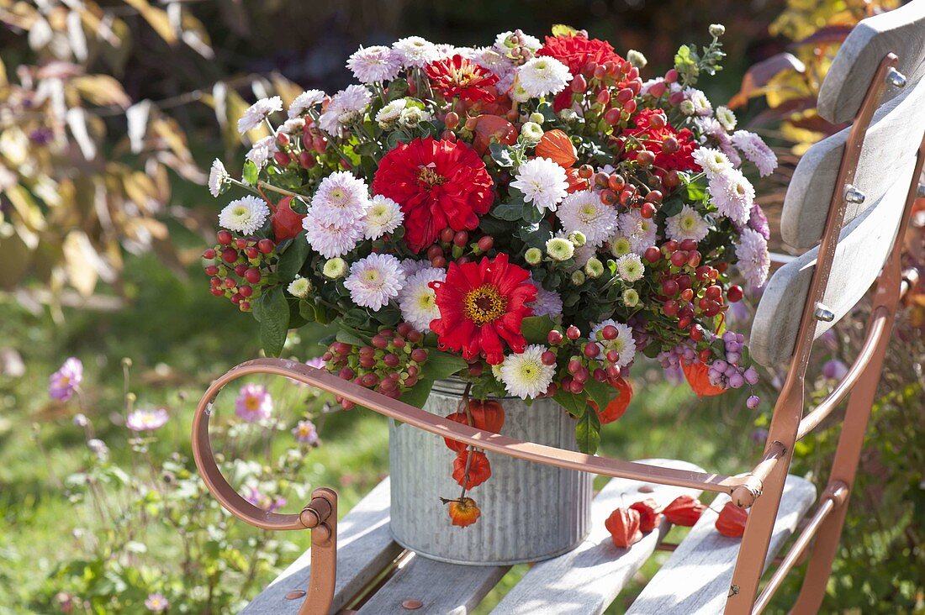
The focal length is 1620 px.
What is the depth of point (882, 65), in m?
1.10
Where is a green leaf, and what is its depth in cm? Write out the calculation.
Location: (272, 320)
Edges: (272, 287), (273, 356)
Size in pixels = sqrt((273 - 272)^2 + (356 - 287)^2) = 69 px
Real size: about 5.5 cm
Distance from the camera = focal length * real size / size in pixels = 1620 * 5.5 / 69 = 129.1 cm
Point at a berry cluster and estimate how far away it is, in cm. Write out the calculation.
Location: (380, 361)
Edges: (330, 370), (426, 351)
Size in pixels = sqrt((426 - 330)^2 + (370 - 351)^2) = 98 px
Real size: about 7.7 cm
Distance from the camera = focal length * real size / size in pixels = 1620 * 7.7 / 98 = 127.3 cm
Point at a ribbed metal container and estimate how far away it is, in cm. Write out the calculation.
Location: (501, 498)
Edges: (392, 482), (590, 498)
Size in pixels = sqrt((590 - 392)^2 + (498 - 482)^2) = 199 px
Real size: about 16.9 cm
Distance from the camera = focal length * real size / size in pixels = 1620 * 16.9 / 199 = 137.6 cm
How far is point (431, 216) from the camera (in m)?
1.26
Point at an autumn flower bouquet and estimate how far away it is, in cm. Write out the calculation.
Location: (500, 223)
Edges: (223, 214), (764, 228)
Size in pixels = sqrt((764 - 223)^2 + (228 - 214)^2) = 541 px
Real size: about 43.2 cm
Distance from the camera = focal length * real size / size in pixels = 1620 * 43.2 / 541 = 129.4 cm
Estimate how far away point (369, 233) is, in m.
1.25
